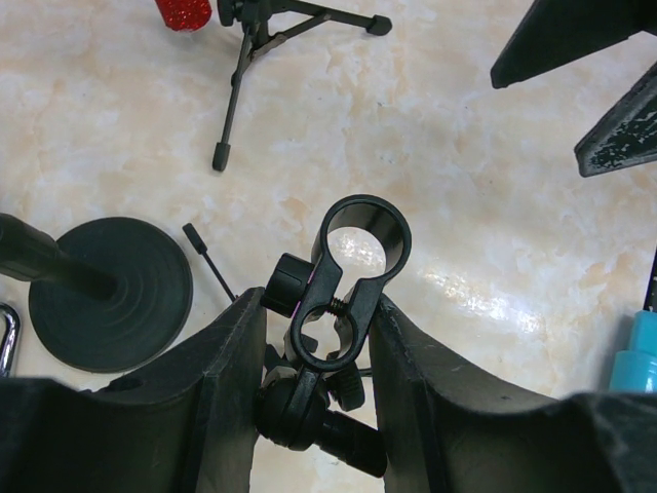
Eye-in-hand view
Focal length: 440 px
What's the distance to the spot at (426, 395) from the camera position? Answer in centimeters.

7.3cm

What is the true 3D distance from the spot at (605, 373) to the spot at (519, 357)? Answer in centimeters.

6.5cm

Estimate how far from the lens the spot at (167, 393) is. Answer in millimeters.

65mm

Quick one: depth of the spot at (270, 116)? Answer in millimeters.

361mm

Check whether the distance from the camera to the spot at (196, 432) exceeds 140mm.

Nope

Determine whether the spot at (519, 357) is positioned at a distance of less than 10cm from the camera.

Nope

